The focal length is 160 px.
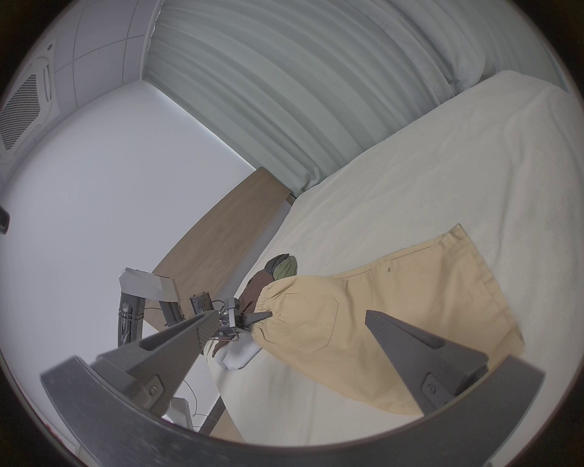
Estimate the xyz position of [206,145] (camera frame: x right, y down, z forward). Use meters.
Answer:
(-0.789, -0.824, 1.243)

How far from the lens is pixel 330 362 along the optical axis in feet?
0.680

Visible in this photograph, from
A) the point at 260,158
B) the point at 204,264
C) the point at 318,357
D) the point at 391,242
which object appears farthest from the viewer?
the point at 260,158

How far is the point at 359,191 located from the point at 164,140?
1586mm

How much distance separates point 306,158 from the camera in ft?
4.064

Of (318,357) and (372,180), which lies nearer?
(318,357)

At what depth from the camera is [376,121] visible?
0.806m

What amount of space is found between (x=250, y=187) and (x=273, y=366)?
1254mm

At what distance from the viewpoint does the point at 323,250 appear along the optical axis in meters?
0.540

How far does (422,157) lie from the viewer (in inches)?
16.32

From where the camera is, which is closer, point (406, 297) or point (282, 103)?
point (406, 297)

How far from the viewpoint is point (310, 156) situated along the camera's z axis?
118.9 cm

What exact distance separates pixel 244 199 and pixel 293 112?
0.770 meters

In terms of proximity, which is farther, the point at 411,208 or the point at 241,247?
the point at 241,247

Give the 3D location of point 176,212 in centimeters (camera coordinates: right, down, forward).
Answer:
(-81.3, -15.5, 96.6)

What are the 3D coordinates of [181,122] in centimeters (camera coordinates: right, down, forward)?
(-107.0, -108.3, 113.9)

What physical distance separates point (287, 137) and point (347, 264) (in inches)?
45.79

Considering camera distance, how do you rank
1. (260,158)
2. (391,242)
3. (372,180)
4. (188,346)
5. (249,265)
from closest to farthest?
(188,346) < (391,242) < (372,180) < (249,265) < (260,158)

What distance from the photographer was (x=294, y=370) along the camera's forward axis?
0.276 meters

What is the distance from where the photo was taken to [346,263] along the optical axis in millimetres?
403

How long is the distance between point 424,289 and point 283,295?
28.5 cm

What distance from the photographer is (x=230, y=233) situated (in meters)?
1.080

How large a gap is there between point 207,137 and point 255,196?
2.619 ft
